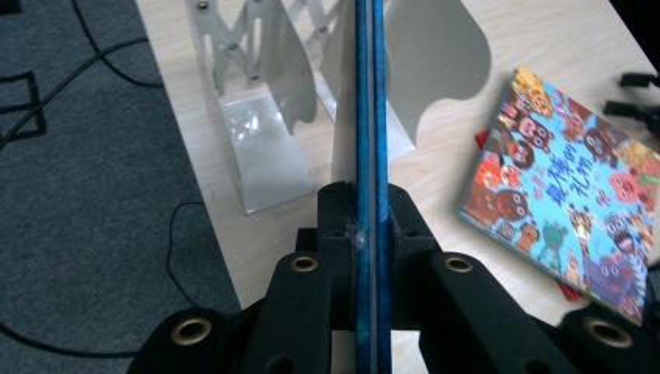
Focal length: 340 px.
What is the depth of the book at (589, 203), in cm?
45.3
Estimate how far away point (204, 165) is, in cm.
37.1
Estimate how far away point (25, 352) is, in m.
0.78
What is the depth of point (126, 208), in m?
0.92
